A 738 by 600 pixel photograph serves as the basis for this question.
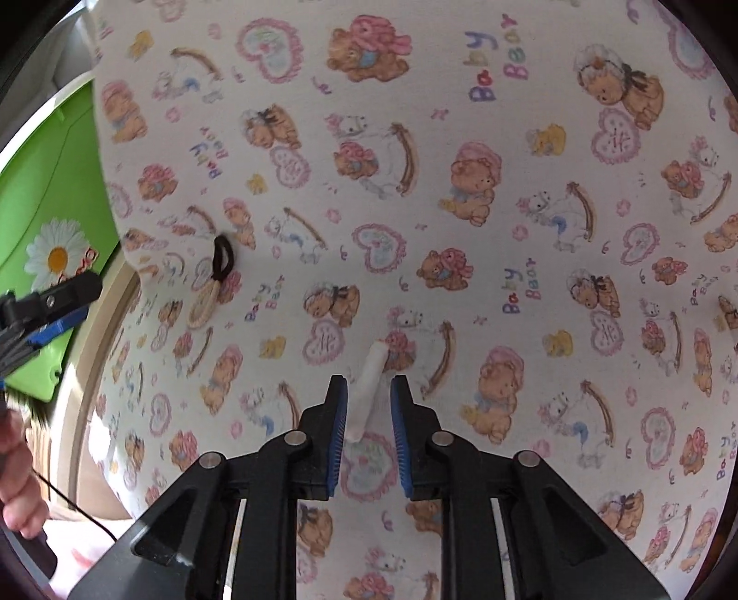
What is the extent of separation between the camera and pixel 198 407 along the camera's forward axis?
16.1cm

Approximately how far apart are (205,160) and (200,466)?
17.4 cm

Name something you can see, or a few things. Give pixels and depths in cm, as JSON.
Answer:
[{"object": "bear-print sheet", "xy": [508, 185], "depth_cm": 11.2}, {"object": "small white paper roll", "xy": [367, 393], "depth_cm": 13.8}]

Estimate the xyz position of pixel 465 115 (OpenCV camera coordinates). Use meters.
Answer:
(0.039, -0.078, 0.089)

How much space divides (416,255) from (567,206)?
0.094 meters

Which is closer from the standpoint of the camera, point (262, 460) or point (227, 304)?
point (262, 460)

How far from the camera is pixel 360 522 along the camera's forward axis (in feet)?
0.357

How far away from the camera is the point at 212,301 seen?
0.661 feet

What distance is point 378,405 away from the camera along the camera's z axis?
13.7cm

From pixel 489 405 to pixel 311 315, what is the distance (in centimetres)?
11.5

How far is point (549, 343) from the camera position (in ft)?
0.422

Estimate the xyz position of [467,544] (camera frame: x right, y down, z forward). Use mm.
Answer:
(20, 48, 41)

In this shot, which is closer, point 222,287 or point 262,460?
point 262,460

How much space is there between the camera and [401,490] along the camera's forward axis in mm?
113

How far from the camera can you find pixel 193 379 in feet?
0.571

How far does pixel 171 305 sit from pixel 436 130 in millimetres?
258

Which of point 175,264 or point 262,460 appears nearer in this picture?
point 262,460

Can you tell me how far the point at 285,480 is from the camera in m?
0.060
